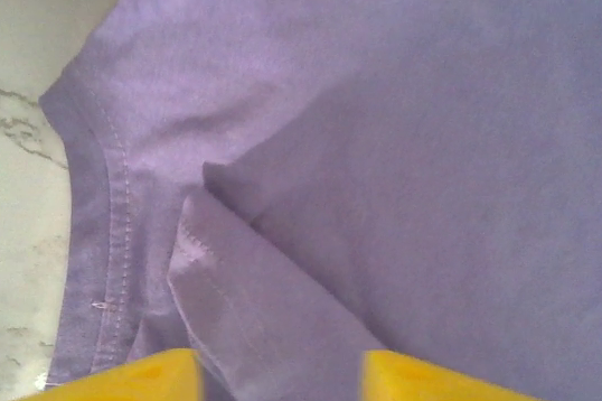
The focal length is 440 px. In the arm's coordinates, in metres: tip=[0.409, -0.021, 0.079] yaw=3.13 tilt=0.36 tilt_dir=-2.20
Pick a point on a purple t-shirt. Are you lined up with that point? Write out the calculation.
Purple t-shirt: at (424, 138)
Going straight down, the gripper lands at: (246, 286)
Error right in the image: about 0.066 m
Error up in the image: about 0.050 m
Image right, in the arm's axes = (cos(yaw), sin(yaw)) = (cos(3.13), sin(3.13)) = (-1.000, 0.012)
Image up, in the arm's axes = (-sin(yaw), cos(yaw)) = (-0.012, -1.000)
Move = error right * image right + error up * image up = 0.066 * (-1.000, 0.012) + 0.050 * (-0.012, -1.000) = (-0.067, -0.049) m
Target = tip + move = (0.409, -0.021) + (-0.067, -0.049) = (0.342, -0.070) m
Distance to move = sqrt((-0.067)^2 + (-0.049)^2) = 0.083 m
Lined up (within 0.02 m)? 0.083 >= 0.02, so no
